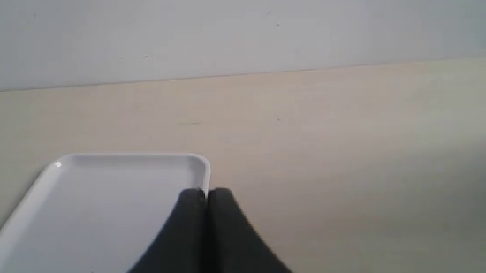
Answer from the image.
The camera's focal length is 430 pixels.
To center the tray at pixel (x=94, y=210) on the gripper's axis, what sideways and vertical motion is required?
11.0 centimetres left, then 19.2 centimetres down
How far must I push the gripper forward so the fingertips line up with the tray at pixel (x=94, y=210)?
28.4 centimetres
